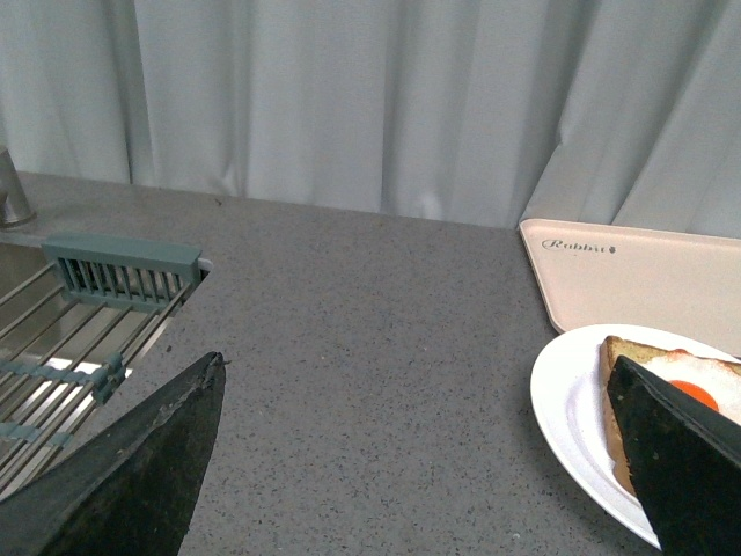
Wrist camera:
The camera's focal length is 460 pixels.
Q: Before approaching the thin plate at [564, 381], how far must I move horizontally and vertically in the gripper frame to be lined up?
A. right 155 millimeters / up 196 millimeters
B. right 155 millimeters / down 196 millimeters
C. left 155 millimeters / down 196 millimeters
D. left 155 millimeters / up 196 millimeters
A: B.
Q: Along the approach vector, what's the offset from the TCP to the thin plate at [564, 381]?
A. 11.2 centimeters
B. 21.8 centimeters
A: B.
